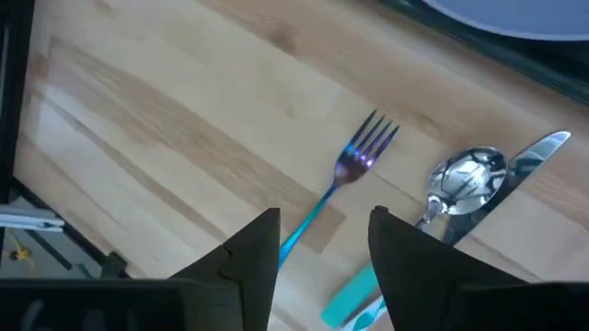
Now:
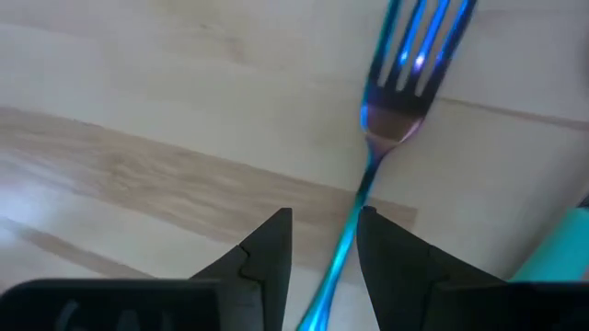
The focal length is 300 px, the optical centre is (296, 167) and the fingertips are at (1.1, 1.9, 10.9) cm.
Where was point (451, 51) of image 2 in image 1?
[380, 151]
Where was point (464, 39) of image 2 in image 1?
[386, 148]
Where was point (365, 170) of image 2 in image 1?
[328, 189]
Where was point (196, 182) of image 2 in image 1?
[242, 164]
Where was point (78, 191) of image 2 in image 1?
[168, 145]
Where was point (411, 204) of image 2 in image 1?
[344, 213]
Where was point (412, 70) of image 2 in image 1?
[363, 154]
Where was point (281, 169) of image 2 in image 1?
[288, 174]
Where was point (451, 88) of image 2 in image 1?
[376, 169]
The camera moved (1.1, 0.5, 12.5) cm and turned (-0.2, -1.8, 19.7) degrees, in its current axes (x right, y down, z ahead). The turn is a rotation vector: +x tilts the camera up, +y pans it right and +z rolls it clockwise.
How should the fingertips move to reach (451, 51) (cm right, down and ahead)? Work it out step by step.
In image 1: (380, 151)
Lens distortion: small
Corrected for the turn = (380, 151) rotated by (0.2, 1.8, -19.7) degrees = (379, 121)
Disparity in x = 379 − 451 = -72 px
Pixels from centre = 379 − 296 = 83 px
Depth = (focal length × move right − pixels from centre × move ahead) ÷ disparity = (300 × 1.1 − 83 × 12.5) ÷ (-72) = (330 − 1037.5) ÷ (-72) = -707.5 ÷ (-72) = 9.8 cm
Right of the camera = (x − centre x) × depth ÷ focal length = (451 − 296) × 9.8 ÷ 300 = 5.1 cm
Down from the camera = (y − centre y) × depth ÷ focal length = (51 − 167) × 9.8 ÷ 300 = -3.8 cm
Offset = (right, down, depth) − fingertips = (5.1, -3.8, 9.8) − (1.1, 1.9, 10.9) = (4.0, -5.7, -1.1) cm
Between the fingers? no
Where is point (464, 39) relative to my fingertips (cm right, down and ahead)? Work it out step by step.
In image 1: (386, 148)
Lens distortion: small
Corrected for the turn = (386, 148) rotated by (0.2, 1.8, -19.7) degrees = (384, 116)
Disparity in x = 384 − 464 = -80 px
Pixels from centre = 384 − 296 = 88 px
Depth = (focal length × move right − pixels from centre × move ahead) ÷ disparity = (300 × 1.1 − 88 × 12.5) ÷ (-80) = (330 − 1100) ÷ (-80) = -770 ÷ (-80) = 9.6 cm
Right of the camera = (x − centre x) × depth ÷ focal length = (464 − 296) × 9.6 ÷ 300 = 5.4 cm
Down from the camera = (y − centre y) × depth ÷ focal length = (39 − 167) × 9.6 ÷ 300 = -4.1 cm
Offset = (right, down, depth) − fingertips = (5.4, -4.1, 9.6) − (1.1, 1.9, 10.9) = (4.3, -6.0, -1.3) cm
Between the fingers? no
